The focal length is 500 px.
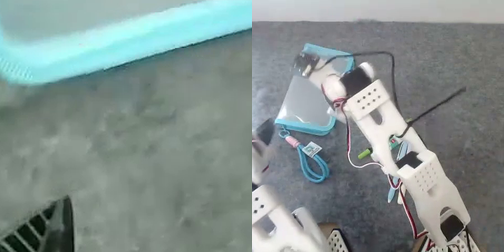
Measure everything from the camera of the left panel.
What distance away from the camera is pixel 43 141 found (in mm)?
217

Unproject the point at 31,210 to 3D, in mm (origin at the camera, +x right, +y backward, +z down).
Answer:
(-41, -220, 37)

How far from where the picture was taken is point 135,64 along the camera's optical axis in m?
0.22

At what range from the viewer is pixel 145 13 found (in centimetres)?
22.0

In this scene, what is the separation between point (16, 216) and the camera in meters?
0.22

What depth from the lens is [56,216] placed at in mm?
124

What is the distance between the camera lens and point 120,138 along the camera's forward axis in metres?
0.22

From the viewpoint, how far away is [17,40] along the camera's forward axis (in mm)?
209

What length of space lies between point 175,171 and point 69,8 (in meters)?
0.09

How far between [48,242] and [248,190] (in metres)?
0.14

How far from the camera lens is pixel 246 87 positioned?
23.3 centimetres

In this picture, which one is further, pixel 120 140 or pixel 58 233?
pixel 120 140

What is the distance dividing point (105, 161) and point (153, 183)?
0.080ft

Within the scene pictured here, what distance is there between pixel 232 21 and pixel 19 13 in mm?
92

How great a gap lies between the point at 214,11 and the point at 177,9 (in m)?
0.02

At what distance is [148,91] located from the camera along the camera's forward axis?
0.22m

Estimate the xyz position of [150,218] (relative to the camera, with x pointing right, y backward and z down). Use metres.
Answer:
(0.011, -0.231, 0.042)

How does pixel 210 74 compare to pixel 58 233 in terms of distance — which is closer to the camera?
pixel 58 233

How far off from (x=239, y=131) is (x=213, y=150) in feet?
0.05

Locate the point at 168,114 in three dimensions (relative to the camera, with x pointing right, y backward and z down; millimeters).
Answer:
(19, -227, -5)
